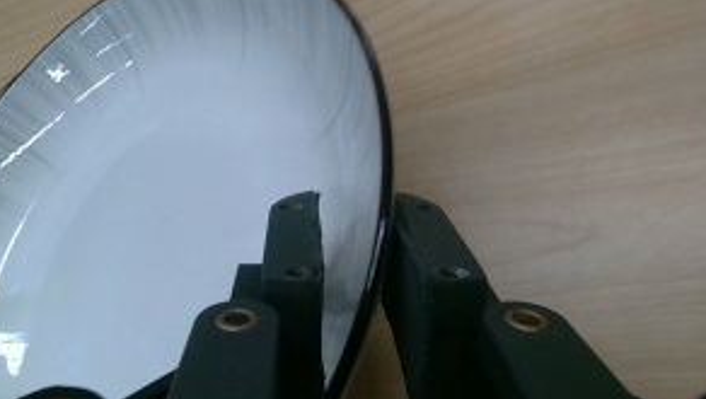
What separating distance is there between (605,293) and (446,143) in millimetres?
61

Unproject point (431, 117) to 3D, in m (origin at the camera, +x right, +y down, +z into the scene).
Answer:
(0.025, -0.026, 0.171)

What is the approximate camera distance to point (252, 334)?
0.065 metres

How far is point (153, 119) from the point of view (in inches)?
7.05

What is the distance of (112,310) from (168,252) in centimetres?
2.8

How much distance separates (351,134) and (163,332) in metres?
0.090

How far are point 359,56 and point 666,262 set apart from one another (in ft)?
0.295

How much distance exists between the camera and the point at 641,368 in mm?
126

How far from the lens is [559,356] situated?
0.065 meters

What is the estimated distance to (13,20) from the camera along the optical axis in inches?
11.49

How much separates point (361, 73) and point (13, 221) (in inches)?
6.01

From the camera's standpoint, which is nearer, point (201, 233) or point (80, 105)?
point (201, 233)

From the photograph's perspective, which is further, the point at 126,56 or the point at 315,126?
the point at 126,56

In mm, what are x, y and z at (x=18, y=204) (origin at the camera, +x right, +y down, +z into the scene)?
(-125, 2, 186)

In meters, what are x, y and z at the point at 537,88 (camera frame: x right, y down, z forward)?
(0.055, -0.033, 0.163)

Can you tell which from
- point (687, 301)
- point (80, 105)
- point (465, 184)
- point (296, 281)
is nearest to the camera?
point (296, 281)

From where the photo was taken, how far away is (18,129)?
0.182 meters

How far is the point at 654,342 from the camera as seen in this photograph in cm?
12.7

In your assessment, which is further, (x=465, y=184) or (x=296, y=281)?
(x=465, y=184)

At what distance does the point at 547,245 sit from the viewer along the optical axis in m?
0.144

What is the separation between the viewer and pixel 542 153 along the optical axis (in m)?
0.155

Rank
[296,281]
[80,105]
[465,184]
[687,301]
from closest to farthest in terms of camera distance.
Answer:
[296,281], [687,301], [465,184], [80,105]

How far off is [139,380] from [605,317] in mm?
131
